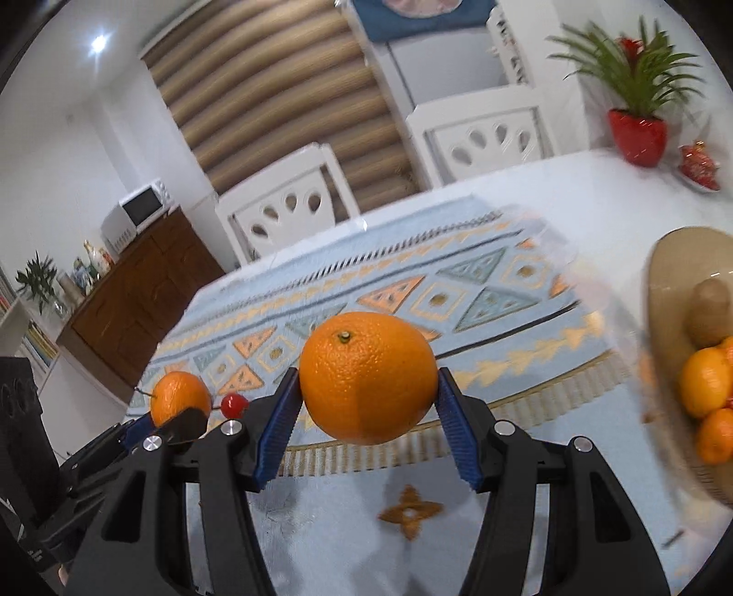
Distance of pixel (433,400) relative to pixel (546,107)? Use cm.
approximately 85.0cm
Q: distance between pixel (139,242) and pixel (562,466)? Use cm.
approximately 176.1cm
Give me the depth of pixel (139,242). Use cm.
approximately 116.5cm
Find which of pixel (361,172) and pixel (562,466) lies farther from the camera.
pixel (361,172)
Which is closer to the camera if you compare pixel (293,221) and pixel (433,400)?
pixel (433,400)
